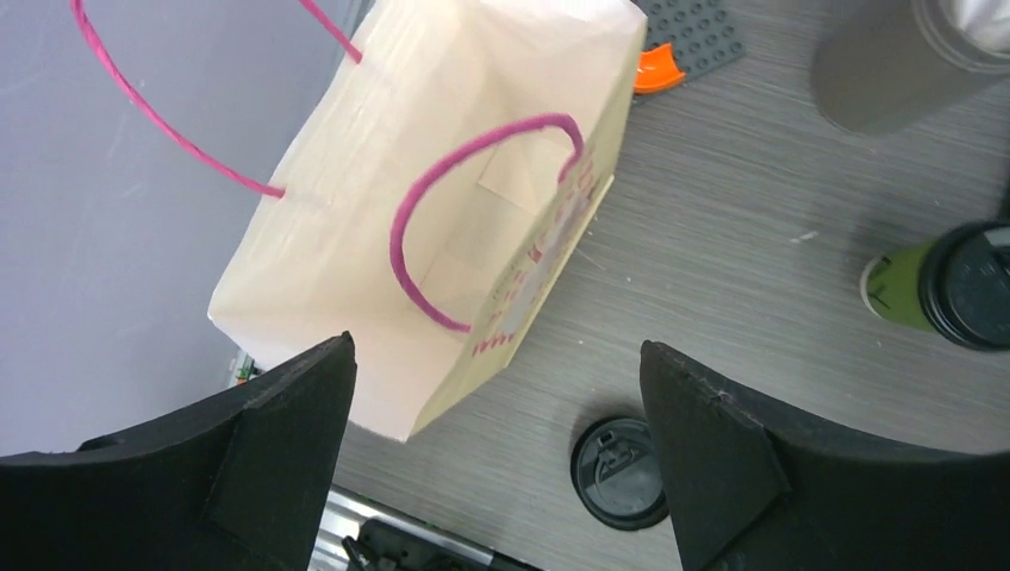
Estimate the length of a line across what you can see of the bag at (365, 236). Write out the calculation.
True size: about 22.5 cm
Edge pixels: (219, 327), (636, 69)
Apparent size = sqrt((636 - 219)^2 + (327 - 69)^2) = 490 px
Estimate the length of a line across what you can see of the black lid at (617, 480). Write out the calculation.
True size: about 9.3 cm
Edge pixels: (605, 420), (627, 530)
Apparent size = sqrt((627 - 605)^2 + (530 - 420)^2) = 112 px
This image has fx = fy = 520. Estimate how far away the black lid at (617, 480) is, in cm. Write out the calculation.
Depth = focal length * true size / apparent size = 520 * 9.3 / 112 = 43.2 cm
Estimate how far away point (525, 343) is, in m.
0.489
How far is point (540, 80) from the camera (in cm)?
31.9
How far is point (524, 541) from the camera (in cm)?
48.8
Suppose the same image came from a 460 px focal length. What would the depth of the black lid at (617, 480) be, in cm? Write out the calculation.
Depth = focal length * true size / apparent size = 460 * 9.3 / 112 = 38.2 cm
